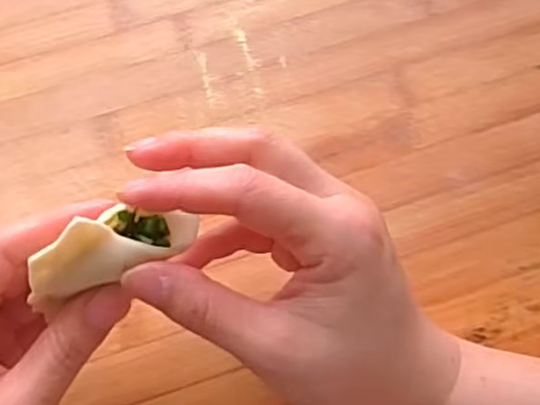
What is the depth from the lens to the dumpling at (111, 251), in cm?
23.0
